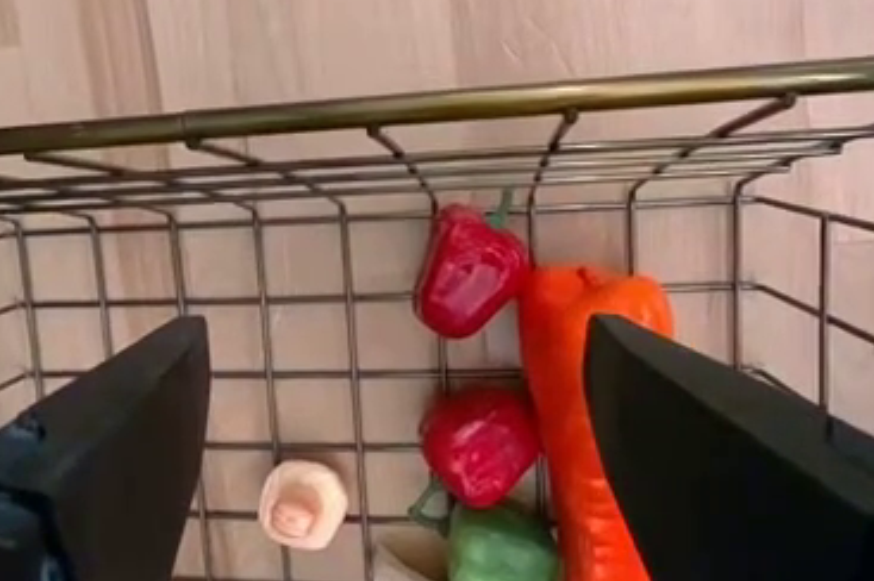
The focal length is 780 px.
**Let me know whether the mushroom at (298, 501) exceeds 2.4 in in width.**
No.

